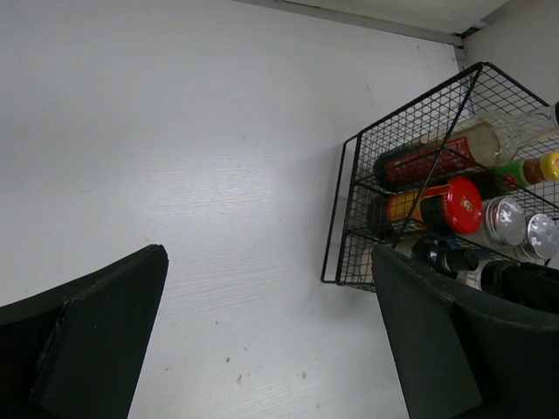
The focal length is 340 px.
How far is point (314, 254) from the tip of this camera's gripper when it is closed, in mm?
341

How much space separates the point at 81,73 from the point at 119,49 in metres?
0.055

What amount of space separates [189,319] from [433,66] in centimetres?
64.3

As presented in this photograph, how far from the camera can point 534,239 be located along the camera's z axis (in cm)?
41.0

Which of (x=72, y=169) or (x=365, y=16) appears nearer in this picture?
(x=72, y=169)

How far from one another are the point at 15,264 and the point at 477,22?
889 mm

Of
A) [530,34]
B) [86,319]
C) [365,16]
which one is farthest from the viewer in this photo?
[530,34]

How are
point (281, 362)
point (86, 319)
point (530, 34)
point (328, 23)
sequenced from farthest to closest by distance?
point (530, 34), point (328, 23), point (281, 362), point (86, 319)

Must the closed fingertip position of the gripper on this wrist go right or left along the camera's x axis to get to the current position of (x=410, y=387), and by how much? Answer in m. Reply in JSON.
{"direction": "right", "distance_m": 0.046}

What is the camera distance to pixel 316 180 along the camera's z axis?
1.657 ft

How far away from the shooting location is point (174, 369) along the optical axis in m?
0.381

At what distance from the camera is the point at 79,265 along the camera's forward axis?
0.356 meters

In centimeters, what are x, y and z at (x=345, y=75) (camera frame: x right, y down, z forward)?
(10.5, -23.0, 56.3)

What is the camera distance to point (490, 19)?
0.726 meters

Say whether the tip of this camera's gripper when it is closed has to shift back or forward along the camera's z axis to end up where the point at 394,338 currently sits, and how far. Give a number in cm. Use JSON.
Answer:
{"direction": "back", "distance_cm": 2.9}

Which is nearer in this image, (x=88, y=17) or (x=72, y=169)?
(x=72, y=169)

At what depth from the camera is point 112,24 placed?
0.410m

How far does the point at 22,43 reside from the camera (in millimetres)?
365

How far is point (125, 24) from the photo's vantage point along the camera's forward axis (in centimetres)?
41.7

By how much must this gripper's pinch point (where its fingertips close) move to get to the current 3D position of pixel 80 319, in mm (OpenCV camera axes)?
(-46, 11, -62)

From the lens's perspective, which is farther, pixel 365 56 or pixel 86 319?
pixel 365 56

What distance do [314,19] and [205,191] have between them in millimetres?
348

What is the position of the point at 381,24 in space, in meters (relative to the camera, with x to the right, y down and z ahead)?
(0.183, -0.349, 0.623)

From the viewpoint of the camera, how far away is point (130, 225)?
384 millimetres

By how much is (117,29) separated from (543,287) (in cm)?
56.3

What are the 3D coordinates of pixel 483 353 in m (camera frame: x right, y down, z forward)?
(0.040, 0.028, 0.068)

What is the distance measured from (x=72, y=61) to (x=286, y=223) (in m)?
0.319
